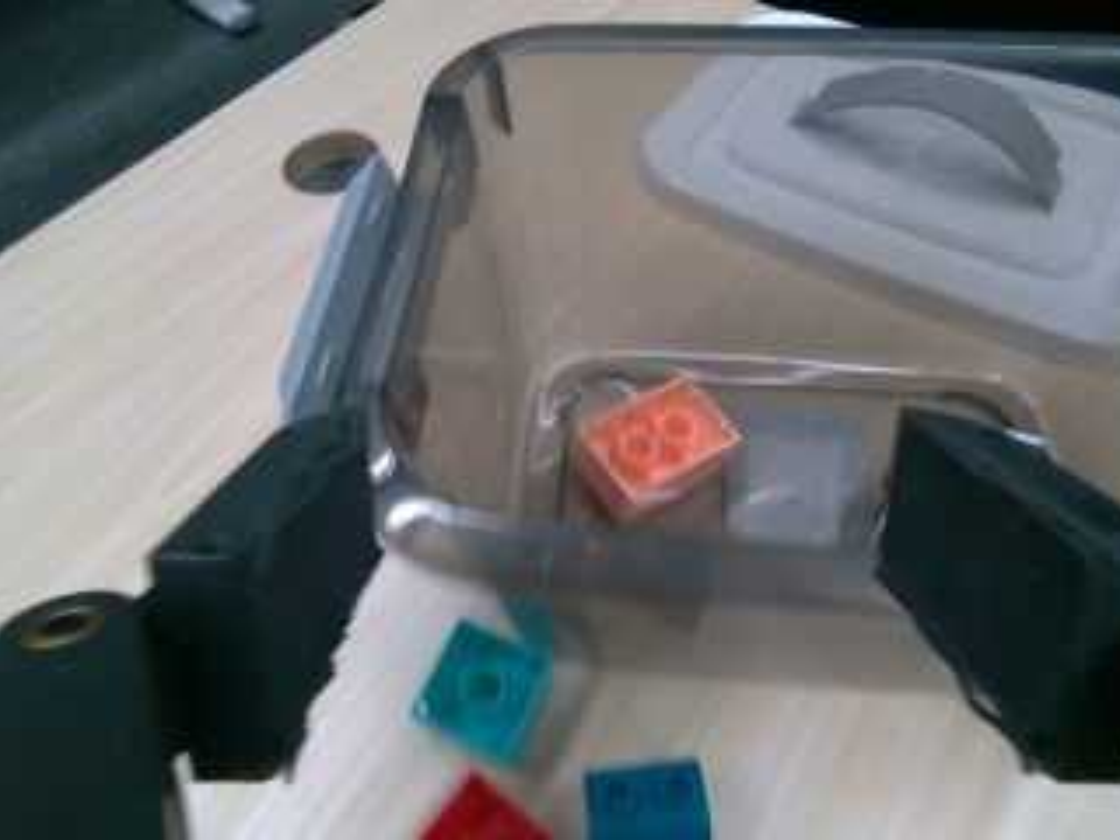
Operator: Tell me the distance from the viewpoint to the orange block. Round it. Say it as you would aloud.
Robot: twenty-seven centimetres
Operator: Does the orange block have a width larger than 7.1 centimetres?
Robot: nope
Operator: I want to know how far the blue brick at pixel (645,796) is from the orange block at pixel (652,446). Round it. Say it as you would aloud.
Robot: eleven centimetres
